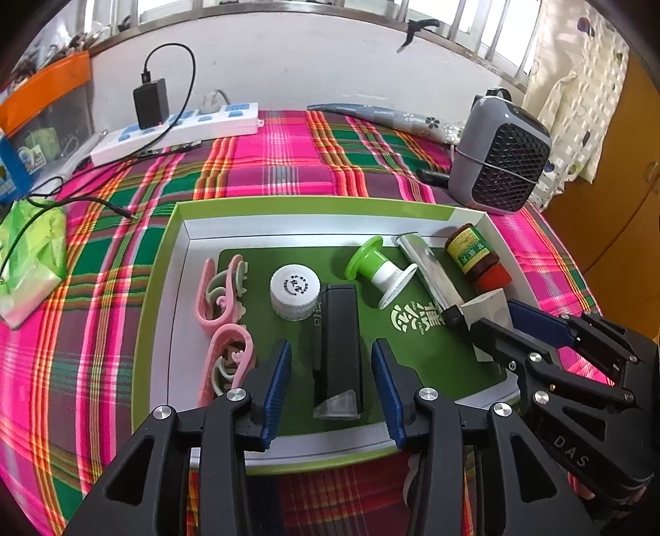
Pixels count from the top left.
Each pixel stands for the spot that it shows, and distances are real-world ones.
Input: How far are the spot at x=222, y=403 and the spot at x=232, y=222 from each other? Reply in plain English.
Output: roughly 4.7 inches
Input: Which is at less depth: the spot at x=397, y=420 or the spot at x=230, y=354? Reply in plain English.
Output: That's the spot at x=397, y=420.
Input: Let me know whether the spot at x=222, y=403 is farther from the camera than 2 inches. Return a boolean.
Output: true
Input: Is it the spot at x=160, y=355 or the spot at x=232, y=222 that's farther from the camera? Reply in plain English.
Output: The spot at x=232, y=222 is farther.
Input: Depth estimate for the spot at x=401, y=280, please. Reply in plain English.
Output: It's roughly 5.5 inches from the lens.
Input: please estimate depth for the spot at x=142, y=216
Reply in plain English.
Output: Close to 6.8 inches.
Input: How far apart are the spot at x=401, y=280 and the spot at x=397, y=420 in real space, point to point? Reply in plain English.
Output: It's about 3.3 inches.
